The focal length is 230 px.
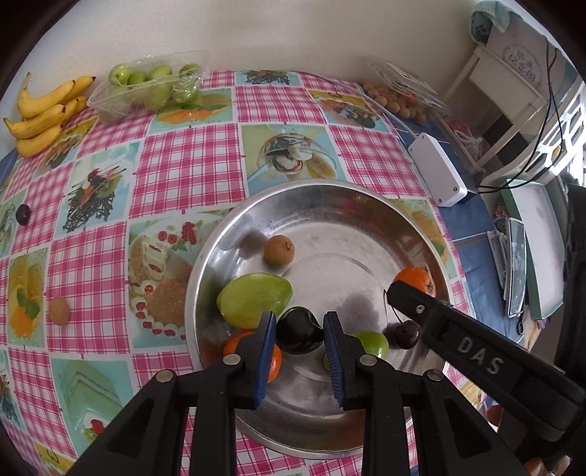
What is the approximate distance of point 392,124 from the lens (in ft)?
1.080

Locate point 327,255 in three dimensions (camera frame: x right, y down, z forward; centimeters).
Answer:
(2.9, -0.2, 20.6)

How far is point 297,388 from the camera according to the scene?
159 mm

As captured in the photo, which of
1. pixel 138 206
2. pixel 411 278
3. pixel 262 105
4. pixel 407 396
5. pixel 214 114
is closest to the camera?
pixel 407 396

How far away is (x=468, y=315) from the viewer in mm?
222

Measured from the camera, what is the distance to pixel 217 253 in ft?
0.511

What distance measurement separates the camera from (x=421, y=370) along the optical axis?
172 millimetres

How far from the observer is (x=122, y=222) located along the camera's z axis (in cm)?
17.0

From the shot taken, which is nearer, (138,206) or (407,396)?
(407,396)

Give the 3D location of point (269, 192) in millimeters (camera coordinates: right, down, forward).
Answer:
(-22, -53, 177)

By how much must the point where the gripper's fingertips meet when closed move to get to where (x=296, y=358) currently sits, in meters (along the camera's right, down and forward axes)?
(0.000, 0.046, 0.038)

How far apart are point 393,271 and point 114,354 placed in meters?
0.276

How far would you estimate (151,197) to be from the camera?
187 millimetres

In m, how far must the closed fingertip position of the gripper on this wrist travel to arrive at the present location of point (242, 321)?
0.039

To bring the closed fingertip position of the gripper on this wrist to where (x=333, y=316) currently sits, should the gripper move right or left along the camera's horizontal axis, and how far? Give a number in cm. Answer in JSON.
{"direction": "right", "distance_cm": 1.9}

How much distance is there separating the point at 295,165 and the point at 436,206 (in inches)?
8.25

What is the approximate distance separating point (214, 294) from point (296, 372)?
88mm

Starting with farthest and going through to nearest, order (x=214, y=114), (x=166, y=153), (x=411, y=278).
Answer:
(x=214, y=114)
(x=166, y=153)
(x=411, y=278)

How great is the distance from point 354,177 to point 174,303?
234 millimetres

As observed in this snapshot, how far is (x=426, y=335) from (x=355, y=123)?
0.324 metres

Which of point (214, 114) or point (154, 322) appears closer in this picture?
point (154, 322)

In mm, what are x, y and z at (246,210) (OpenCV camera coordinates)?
(-39, -37, 167)

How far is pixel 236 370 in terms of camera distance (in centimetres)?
7.1

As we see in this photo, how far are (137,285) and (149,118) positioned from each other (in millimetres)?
238

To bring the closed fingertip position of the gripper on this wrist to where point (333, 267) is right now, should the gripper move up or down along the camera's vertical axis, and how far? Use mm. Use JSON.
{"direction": "up", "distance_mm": 26}

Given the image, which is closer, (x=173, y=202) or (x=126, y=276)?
(x=126, y=276)

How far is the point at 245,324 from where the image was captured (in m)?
0.144
